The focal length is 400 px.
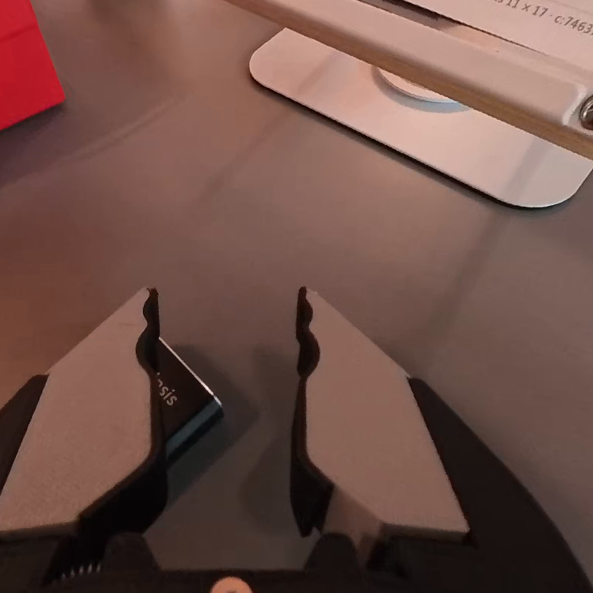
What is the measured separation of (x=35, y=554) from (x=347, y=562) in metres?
0.045

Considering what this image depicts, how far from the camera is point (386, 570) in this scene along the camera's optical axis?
0.210ft

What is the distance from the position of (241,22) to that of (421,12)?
0.213 metres

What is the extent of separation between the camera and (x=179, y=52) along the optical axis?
1.026 ft

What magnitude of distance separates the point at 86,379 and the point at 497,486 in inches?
3.27

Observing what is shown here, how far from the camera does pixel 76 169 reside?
0.247 m

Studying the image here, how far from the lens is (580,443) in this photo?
0.611 feet

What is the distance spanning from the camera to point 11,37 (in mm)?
226

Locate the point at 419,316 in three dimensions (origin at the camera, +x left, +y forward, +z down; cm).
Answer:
(-5.7, 21.2, 1.1)

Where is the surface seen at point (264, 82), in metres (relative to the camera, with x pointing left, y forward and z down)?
(0.027, 0.292, -0.148)

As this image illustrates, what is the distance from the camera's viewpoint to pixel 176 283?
0.691 feet

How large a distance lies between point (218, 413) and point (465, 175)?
0.642ft

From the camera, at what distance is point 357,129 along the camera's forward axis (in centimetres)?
27.3

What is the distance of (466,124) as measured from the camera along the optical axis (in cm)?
27.9

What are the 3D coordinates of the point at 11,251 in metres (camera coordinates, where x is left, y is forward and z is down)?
(0.170, 0.212, -0.027)

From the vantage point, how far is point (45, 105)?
267mm

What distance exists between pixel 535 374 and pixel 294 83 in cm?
23.3
